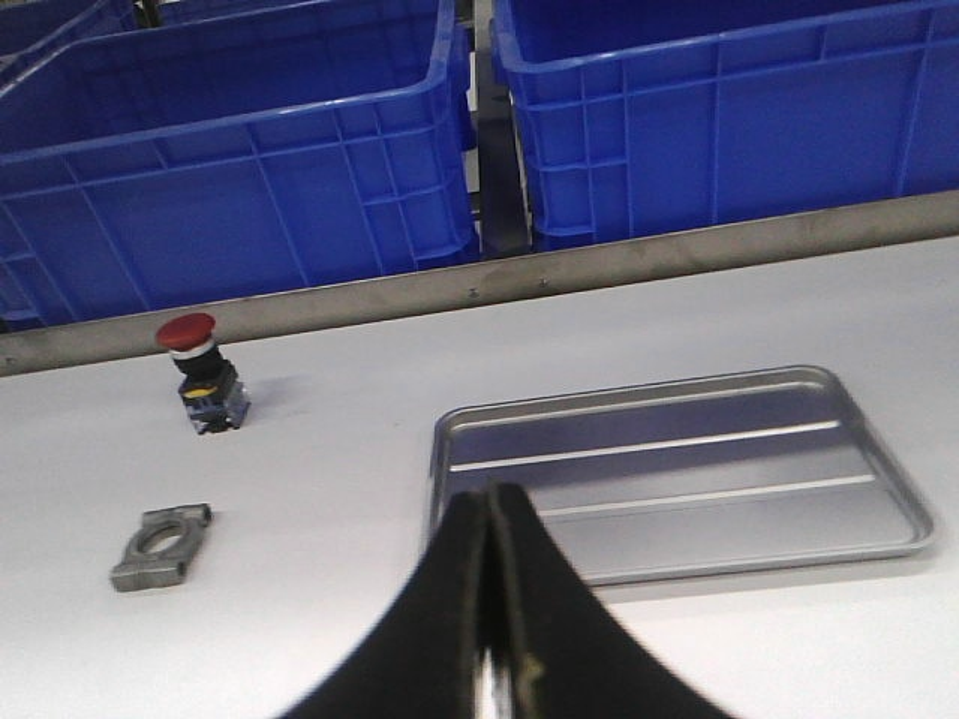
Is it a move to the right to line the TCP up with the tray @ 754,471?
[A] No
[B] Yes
[B] Yes

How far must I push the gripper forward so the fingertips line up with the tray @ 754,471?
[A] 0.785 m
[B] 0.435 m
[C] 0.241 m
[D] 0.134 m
[C] 0.241 m

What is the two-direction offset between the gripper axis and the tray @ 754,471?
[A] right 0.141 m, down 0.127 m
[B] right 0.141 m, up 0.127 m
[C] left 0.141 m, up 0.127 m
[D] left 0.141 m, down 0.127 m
[A] right 0.141 m, down 0.127 m

